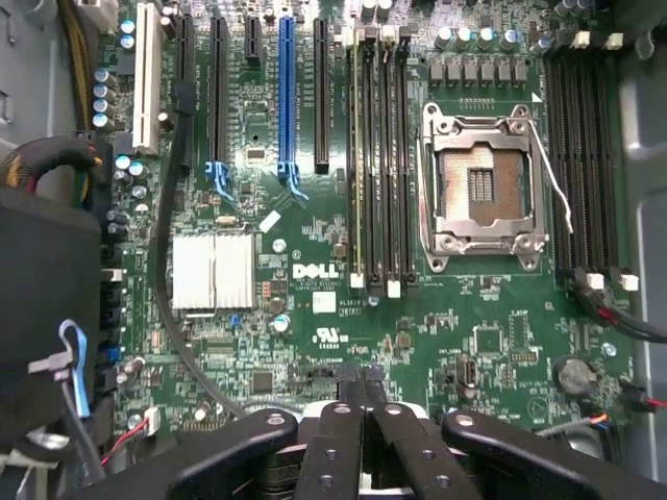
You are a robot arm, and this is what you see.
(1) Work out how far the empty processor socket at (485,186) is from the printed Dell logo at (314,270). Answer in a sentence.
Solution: The direct distance between the empty processor socket at (485,186) and the printed Dell logo at (314,270) works out to 11.5 centimetres.
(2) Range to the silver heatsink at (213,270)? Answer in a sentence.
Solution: The silver heatsink at (213,270) lies at roughly 23.1 centimetres from the camera.
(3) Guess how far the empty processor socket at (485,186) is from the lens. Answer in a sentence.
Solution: Along the camera's viewing axis, the empty processor socket at (485,186) is 24.7 centimetres out.
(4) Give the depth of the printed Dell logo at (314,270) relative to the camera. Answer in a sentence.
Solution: The printed Dell logo at (314,270) has a depth from the camera of 24.1 centimetres.
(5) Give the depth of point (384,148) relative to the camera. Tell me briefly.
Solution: Point (384,148) has a depth from the camera of 24.7 centimetres.
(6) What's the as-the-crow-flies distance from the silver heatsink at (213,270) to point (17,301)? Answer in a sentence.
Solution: Between the silver heatsink at (213,270) and point (17,301), the distance is 9.4 centimetres.
